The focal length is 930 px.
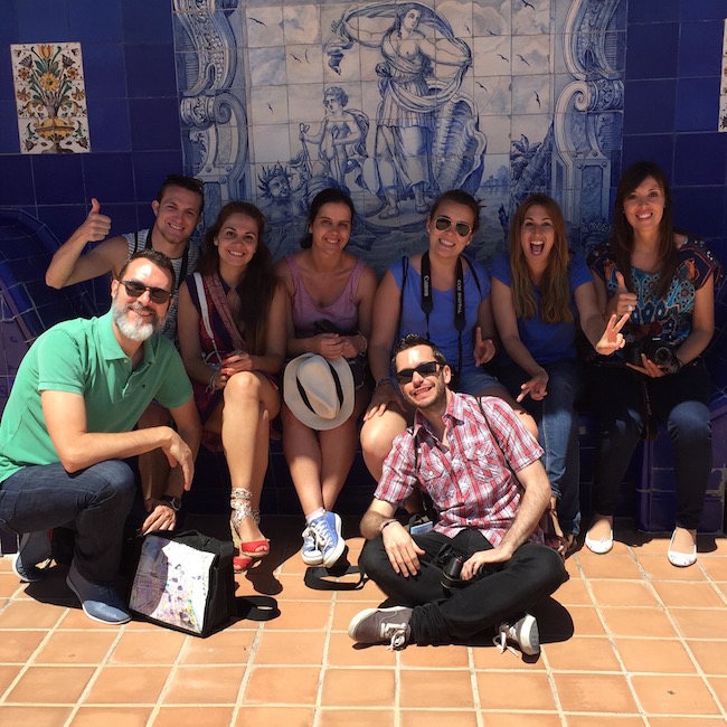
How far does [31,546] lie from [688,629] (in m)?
2.65

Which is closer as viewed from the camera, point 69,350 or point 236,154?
point 69,350

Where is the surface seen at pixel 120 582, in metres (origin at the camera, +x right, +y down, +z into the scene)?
(-1.01, 0.90, 3.84)

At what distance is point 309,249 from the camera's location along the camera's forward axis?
459 cm

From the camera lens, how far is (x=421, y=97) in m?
4.87

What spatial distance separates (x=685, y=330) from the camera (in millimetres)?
4387

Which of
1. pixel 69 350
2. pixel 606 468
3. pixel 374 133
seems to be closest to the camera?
pixel 69 350

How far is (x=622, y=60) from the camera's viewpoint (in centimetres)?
476

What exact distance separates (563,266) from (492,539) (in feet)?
4.86

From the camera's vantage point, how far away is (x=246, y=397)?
13.1 feet

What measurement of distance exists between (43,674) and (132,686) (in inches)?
13.3

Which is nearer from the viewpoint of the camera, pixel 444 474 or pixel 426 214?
pixel 444 474

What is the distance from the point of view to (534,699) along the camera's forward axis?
120 inches

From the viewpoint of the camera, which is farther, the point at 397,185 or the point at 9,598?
the point at 397,185

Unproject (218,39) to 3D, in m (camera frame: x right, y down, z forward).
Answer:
(-0.76, -1.70, 4.87)

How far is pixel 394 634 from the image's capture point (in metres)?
3.35

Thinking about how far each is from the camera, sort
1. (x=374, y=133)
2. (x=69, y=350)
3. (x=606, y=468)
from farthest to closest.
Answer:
1. (x=374, y=133)
2. (x=606, y=468)
3. (x=69, y=350)

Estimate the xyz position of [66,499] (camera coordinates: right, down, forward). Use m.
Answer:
(-1.10, 0.50, 3.44)

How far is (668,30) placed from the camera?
470cm

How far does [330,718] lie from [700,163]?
342 centimetres

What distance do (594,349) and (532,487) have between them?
1.20 meters

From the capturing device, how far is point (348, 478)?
457 cm

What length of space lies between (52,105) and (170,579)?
2.84 meters
